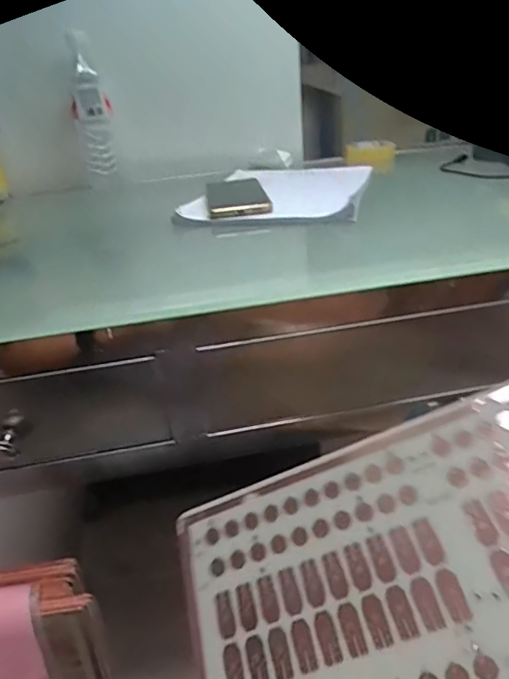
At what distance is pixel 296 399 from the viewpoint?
694 millimetres

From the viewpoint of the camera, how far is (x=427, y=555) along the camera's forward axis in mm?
233

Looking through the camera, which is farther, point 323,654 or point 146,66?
point 146,66

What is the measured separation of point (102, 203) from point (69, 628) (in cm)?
67.5

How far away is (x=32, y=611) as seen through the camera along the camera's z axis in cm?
43.1

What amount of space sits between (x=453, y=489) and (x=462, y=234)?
24.75 inches

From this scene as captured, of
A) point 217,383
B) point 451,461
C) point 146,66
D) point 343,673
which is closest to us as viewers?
point 343,673

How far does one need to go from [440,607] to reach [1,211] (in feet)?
2.879

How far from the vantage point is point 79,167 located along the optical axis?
106.4cm

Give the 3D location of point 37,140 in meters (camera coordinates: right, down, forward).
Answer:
(-0.402, -0.369, 0.946)

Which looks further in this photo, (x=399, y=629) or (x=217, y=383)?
(x=217, y=383)

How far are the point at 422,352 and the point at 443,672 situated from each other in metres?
0.554

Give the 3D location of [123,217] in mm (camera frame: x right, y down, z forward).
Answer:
(-242, -226, 944)

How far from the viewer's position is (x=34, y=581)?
1.472ft

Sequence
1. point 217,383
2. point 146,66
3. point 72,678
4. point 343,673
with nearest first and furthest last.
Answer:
point 343,673
point 72,678
point 217,383
point 146,66

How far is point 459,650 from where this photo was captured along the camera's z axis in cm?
20.8

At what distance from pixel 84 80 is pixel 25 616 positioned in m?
0.747

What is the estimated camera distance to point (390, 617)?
22.4 centimetres

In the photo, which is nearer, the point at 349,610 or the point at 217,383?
the point at 349,610

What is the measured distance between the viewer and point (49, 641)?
1.421 feet

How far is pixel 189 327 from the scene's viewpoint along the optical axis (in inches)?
21.71

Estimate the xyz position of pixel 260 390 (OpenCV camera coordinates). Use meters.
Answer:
(0.008, 0.067, 0.663)

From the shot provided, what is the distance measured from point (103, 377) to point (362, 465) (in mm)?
278
